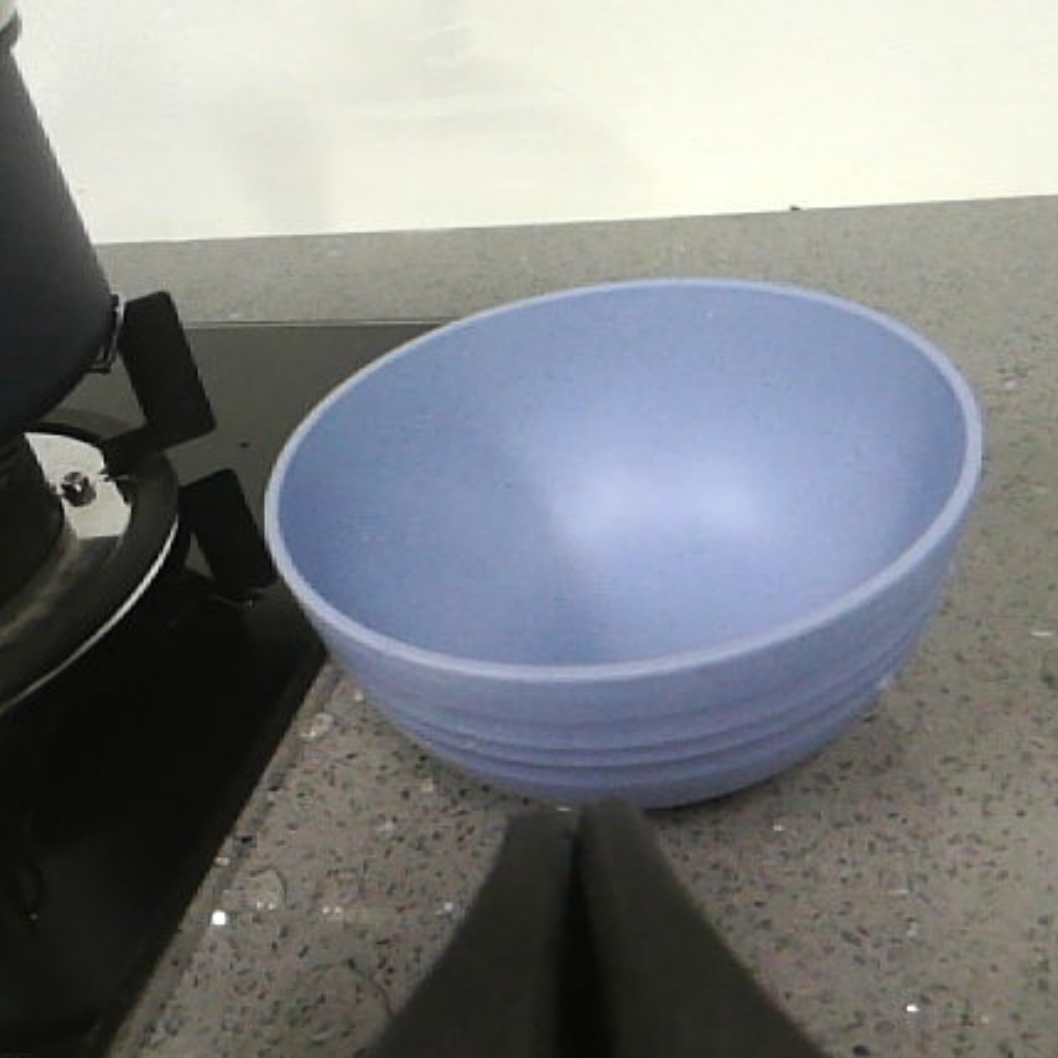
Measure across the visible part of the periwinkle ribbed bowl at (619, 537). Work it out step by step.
Actual size ≈ 13.0 cm
Opposite edges: (270, 542), (955, 542)
Apparent size = 955 - 270 = 685 px
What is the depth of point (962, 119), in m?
0.50
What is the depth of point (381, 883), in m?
0.26
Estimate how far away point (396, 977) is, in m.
0.24
